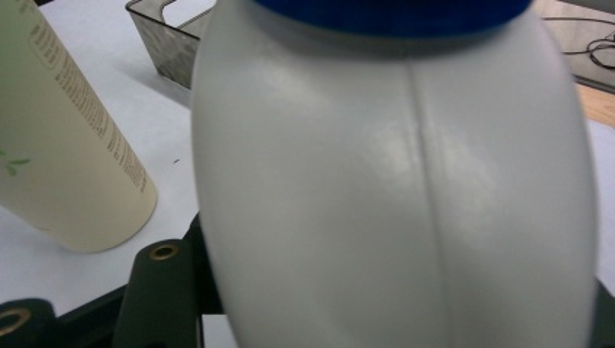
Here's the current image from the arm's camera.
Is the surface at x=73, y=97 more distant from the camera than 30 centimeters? no
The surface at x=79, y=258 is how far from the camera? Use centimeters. 23.1 centimeters, roughly.
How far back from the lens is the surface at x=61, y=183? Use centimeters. I'd estimate 17.5 centimeters.
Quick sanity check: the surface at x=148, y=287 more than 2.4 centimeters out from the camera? yes
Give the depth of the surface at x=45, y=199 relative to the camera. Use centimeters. 17.6 centimeters from the camera.
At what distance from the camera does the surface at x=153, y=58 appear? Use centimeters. 34.1 centimeters.
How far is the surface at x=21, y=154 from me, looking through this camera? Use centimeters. Around 15.2 centimeters.
